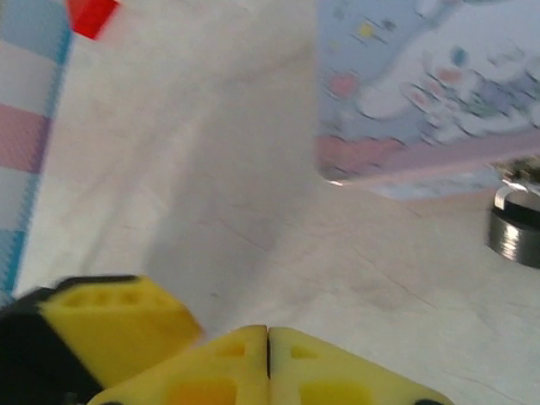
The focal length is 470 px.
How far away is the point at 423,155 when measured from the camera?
0.637 ft

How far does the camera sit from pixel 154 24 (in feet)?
1.630

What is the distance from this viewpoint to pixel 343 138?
0.728 feet

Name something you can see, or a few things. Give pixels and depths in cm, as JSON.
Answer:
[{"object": "pastel blue-and-pink cartoon tin", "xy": [480, 55], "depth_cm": 18.5}]

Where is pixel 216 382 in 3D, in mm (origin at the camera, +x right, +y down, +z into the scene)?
(-8, 27, 72)

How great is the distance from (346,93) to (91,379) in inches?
6.74

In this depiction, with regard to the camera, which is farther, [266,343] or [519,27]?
[519,27]

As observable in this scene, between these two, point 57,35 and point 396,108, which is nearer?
point 396,108

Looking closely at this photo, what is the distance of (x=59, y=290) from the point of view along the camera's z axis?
0.651 feet

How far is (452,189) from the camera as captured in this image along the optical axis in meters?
0.242

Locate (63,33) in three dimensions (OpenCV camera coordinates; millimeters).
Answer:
(-318, -260, 697)

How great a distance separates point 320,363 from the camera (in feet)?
0.248

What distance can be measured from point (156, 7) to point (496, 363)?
0.460 m

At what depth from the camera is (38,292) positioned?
0.199 m

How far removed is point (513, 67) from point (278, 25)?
0.231 meters

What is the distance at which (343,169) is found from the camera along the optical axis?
0.219m

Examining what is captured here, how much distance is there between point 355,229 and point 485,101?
0.131 metres

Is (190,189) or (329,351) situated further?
(190,189)
